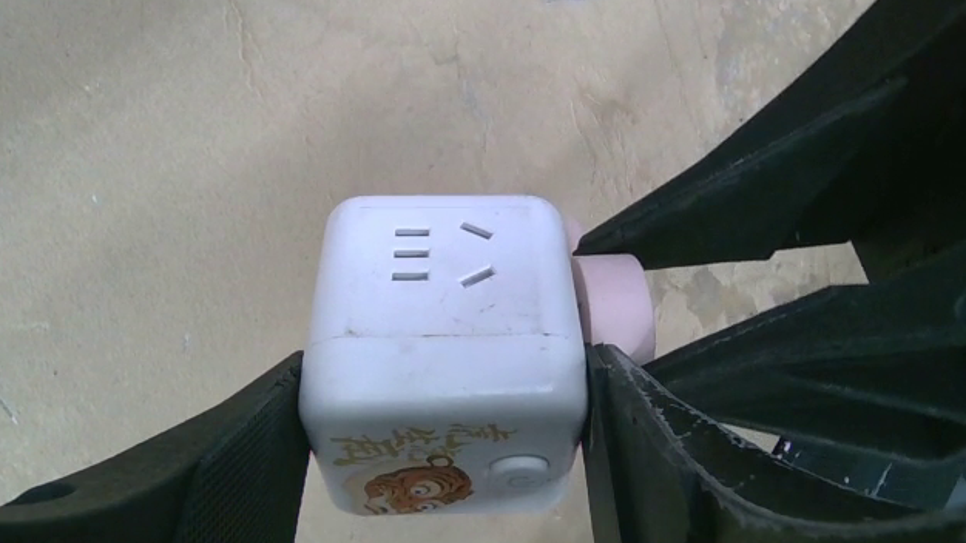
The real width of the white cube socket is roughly 2.1 inches.
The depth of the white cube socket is 4.8 inches.
